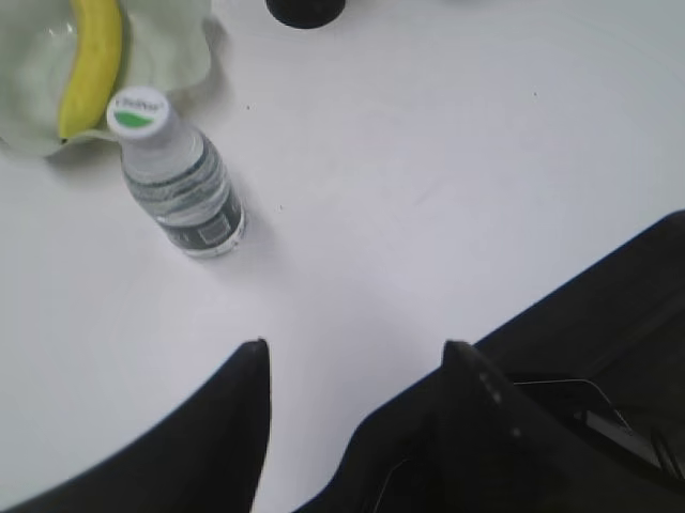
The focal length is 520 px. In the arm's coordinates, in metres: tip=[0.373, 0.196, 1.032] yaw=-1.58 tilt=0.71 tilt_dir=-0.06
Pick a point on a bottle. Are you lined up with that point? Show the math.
Bottle: pixel (177, 176)
Spot straight below the gripper: (331, 413)
Offset right in the image ≈ -0.091 m
Offset up in the image ≈ 0.124 m
Image right, in the arm's axes = (cos(yaw), sin(yaw)) = (cos(-1.58), sin(-1.58)) = (-0.009, -1.000)
Image up, in the arm's axes = (-sin(yaw), cos(yaw)) = (1.000, -0.009)
Move = offset right × image right + offset up × image up = -0.091 × (-0.009, -1.000) + 0.124 × (1.000, -0.009) = (0.125, 0.090) m
New position = tip + move = (0.373, 0.196) + (0.125, 0.090) = (0.498, 0.286) m
Distance to move = √(0.125² + 0.090²) = 0.154 m
Lined up (within 0.02 m)? 0.154 ≥ 0.02, so no
